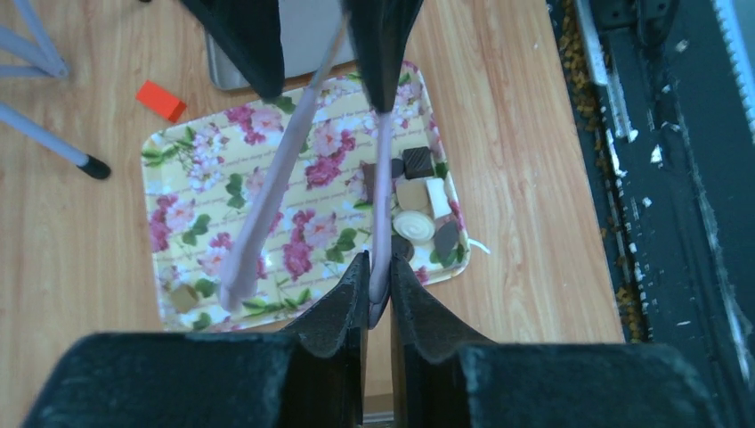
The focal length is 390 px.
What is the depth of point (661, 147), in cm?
34.2
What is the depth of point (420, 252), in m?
0.352
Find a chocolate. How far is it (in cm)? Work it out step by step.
Location: (418, 160)
Edge pixels: (415, 148), (420, 177)
Size in the image = √((420 − 415)² + (177 − 148)²) = 29 px
True size ≈ 2.7 cm
Depth = focal length × true size / size in the image = 390 × 2.7 / 29 = 36.3 cm
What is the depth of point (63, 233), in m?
0.408
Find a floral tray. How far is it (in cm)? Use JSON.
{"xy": [208, 156], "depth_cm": 39.6}
